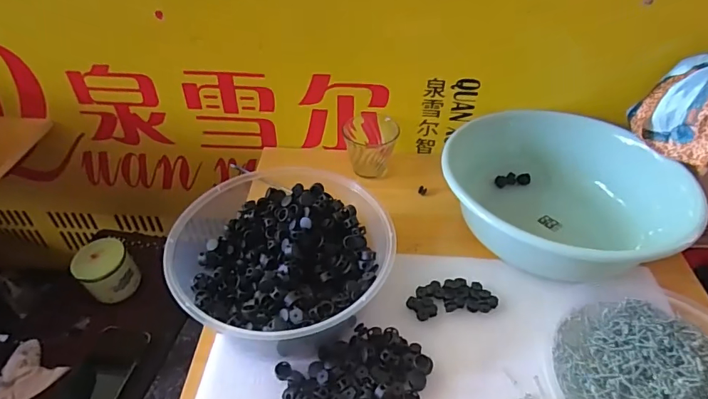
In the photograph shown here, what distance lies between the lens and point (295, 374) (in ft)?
1.562

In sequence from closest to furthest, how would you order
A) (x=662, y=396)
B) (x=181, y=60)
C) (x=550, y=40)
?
(x=662, y=396) → (x=550, y=40) → (x=181, y=60)

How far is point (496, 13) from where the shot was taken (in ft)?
2.144

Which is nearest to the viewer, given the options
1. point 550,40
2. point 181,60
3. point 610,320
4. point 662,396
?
point 662,396

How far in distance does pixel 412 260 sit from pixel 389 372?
0.153 metres

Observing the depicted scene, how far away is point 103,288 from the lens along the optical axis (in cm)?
77.5

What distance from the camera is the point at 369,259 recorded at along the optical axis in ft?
1.785

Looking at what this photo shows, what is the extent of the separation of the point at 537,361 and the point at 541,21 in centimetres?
46.3

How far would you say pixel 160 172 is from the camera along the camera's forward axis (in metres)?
0.900

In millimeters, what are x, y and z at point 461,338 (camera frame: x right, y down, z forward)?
(123, 159, 515)

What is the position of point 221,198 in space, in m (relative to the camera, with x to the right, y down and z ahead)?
(-0.268, -0.002, 0.905)

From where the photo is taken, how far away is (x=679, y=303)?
1.797 feet

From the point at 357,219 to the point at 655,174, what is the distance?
403 millimetres

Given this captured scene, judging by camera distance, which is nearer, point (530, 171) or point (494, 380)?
point (494, 380)

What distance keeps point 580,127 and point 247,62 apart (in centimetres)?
51.5

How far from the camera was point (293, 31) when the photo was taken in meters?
0.699

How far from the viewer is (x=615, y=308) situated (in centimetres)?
53.5

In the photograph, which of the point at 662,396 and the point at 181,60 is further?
the point at 181,60

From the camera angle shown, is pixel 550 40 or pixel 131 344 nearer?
pixel 550 40

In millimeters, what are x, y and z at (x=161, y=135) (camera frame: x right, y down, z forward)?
(-356, -119, 830)

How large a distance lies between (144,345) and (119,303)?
10.7 cm

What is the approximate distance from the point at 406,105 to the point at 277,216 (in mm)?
318

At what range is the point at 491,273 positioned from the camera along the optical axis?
1.877ft
